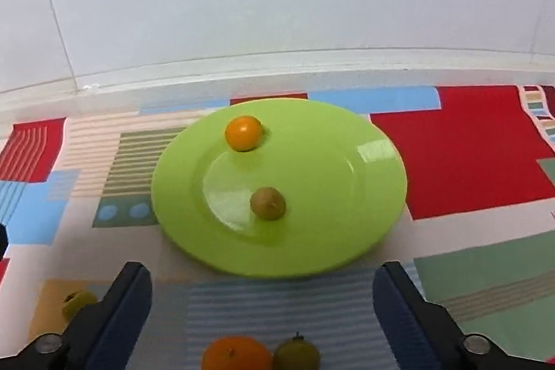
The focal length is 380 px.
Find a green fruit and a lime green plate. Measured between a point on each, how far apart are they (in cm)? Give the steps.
Green fruit: at (295, 359), depth ≈ 19.6 cm
Lime green plate: at (337, 171), depth ≈ 33.4 cm
Offset across the image ≈ 11.4 cm
Depth offset = 33.4 − 19.6 = 13.8 cm
Total distance = √(offset across the image² + depth offset²) = √(11.4² + 13.8²) = 17.9 cm
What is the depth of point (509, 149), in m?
0.35
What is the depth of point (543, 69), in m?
0.40
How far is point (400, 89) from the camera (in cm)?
41.1
